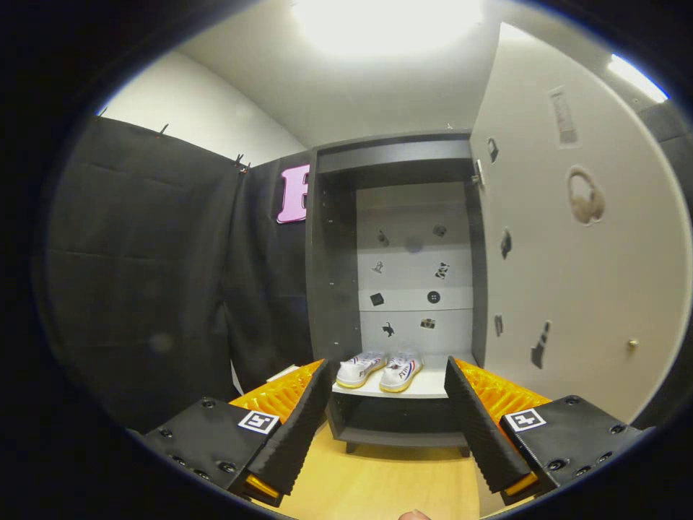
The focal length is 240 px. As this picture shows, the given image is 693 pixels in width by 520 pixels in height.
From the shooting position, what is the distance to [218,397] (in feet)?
2.40

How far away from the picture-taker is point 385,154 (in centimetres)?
46.4

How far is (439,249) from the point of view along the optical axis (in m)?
0.65

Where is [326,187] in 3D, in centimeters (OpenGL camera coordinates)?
(-5.3, 19.8, -54.4)

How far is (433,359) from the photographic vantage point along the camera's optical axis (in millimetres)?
573

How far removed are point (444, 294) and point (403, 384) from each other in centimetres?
32.7

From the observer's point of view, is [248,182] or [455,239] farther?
[248,182]

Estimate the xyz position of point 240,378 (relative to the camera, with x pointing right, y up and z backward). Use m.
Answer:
(-0.527, -0.606, -0.888)

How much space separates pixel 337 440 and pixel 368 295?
489 mm

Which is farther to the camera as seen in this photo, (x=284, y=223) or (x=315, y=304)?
(x=284, y=223)

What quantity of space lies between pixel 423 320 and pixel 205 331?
2.767ft

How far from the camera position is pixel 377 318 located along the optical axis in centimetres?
67.5

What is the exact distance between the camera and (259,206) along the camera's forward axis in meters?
0.92

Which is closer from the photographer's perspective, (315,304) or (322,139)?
(315,304)

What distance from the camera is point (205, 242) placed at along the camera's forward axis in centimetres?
89.0

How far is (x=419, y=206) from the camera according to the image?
0.68 m

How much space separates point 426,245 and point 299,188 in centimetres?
52.5
